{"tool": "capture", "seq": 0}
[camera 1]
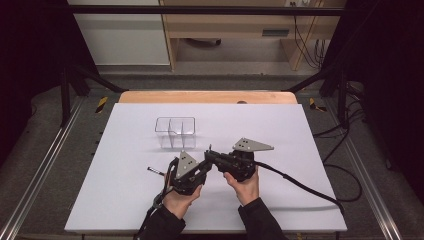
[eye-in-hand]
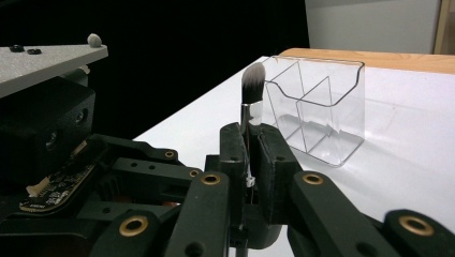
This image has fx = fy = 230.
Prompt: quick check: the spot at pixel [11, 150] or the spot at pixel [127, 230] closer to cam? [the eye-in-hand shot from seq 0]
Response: spot at pixel [127, 230]

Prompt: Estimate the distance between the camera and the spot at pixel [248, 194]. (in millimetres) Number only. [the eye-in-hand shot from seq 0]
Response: 94

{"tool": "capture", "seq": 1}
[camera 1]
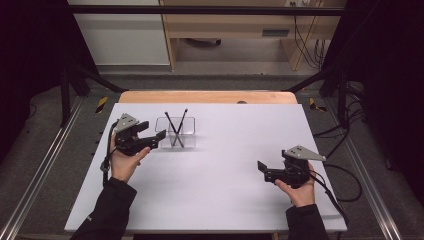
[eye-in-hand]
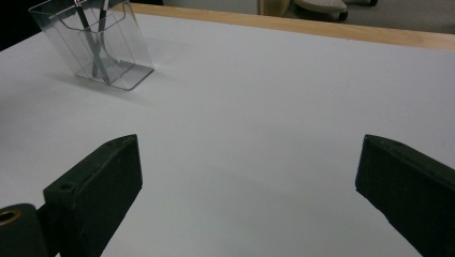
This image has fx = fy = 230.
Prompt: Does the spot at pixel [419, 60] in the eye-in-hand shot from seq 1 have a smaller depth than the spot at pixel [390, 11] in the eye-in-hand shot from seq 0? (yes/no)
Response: yes

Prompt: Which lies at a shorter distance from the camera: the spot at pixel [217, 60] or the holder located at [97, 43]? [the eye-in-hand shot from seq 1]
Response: holder located at [97, 43]

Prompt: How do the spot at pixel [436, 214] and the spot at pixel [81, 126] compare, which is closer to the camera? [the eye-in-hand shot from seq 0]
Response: spot at pixel [81, 126]

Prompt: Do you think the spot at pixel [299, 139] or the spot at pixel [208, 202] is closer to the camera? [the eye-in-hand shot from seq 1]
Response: spot at pixel [208, 202]

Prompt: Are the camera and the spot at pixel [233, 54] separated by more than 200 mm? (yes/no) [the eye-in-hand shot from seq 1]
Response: yes

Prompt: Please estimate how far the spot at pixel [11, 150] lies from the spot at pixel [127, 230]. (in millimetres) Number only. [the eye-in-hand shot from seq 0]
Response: 71

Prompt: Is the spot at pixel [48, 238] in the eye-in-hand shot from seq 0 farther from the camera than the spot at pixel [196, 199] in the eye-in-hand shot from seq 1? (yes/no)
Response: no

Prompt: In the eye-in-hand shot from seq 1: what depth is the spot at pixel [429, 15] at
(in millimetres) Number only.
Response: 1535

